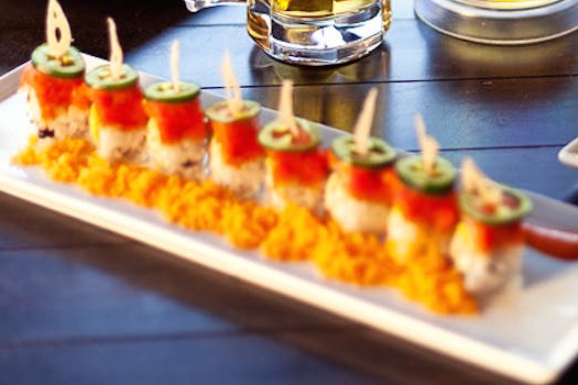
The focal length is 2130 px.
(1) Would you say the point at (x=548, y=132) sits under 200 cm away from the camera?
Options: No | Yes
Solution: Yes
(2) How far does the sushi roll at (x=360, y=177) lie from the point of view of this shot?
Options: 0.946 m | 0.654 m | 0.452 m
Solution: 0.946 m
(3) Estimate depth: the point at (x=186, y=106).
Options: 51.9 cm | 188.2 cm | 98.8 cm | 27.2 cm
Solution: 98.8 cm
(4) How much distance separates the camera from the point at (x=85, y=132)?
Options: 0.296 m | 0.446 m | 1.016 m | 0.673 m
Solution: 1.016 m
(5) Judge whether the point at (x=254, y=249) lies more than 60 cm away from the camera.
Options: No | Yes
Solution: Yes
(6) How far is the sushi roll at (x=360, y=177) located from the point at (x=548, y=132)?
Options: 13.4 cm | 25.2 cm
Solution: 13.4 cm
